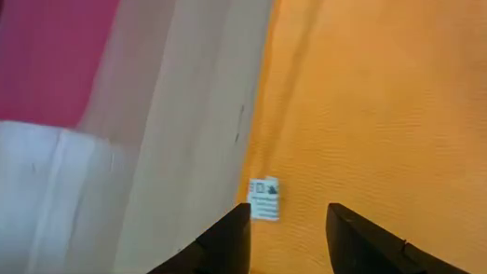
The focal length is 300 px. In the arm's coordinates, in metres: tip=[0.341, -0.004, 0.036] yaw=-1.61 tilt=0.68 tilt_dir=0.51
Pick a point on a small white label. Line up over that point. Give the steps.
Small white label: at (263, 200)
Going straight down, the gripper lands at: (315, 226)
Offset right in the picture ≈ -0.027 m
Offset up in the picture ≈ 0.014 m
Picture right, in the arm's axes = (cos(yaw), sin(yaw)) = (cos(-1.61), sin(-1.61)) = (-0.039, -0.999)
Picture up, in the arm's axes = (-sin(yaw), cos(yaw)) = (0.999, -0.039)
Move = offset right * picture right + offset up * picture up = -0.027 * (-0.039, -0.999) + 0.014 * (0.999, -0.039) = (0.015, 0.026) m
Goal = tip + move = (0.341, -0.004) + (0.015, 0.026) = (0.356, 0.022) m
Distance to move = sqrt(0.015^2 + 0.026^2) = 0.030 m
Lined up to begin with (within 0.02 m)? 0.030 >= 0.02, so no
